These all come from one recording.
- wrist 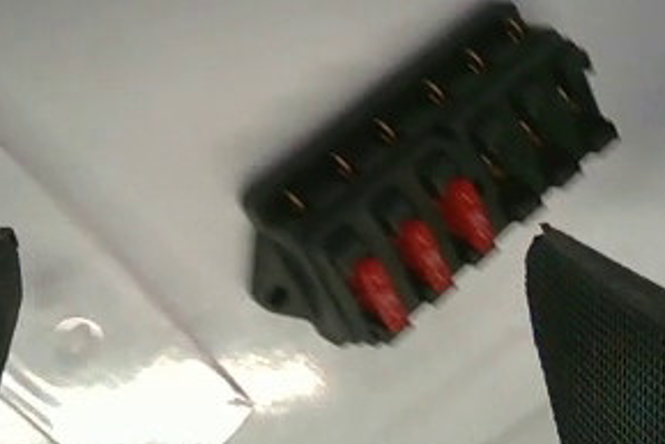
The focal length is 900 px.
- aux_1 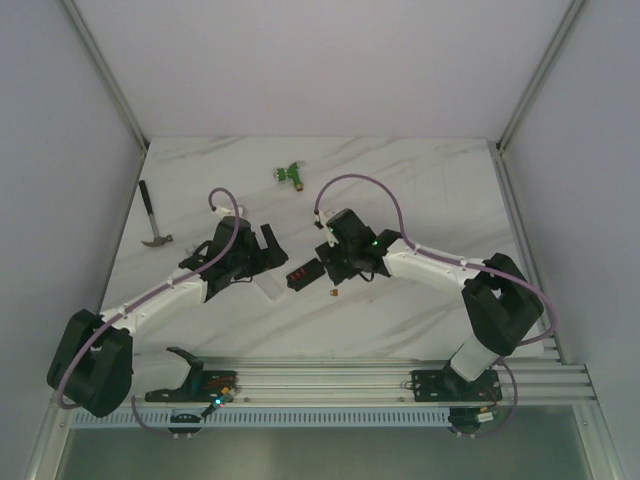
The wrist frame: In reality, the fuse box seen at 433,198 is 2.0in wide.
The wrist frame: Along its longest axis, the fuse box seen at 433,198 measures 4.1in.
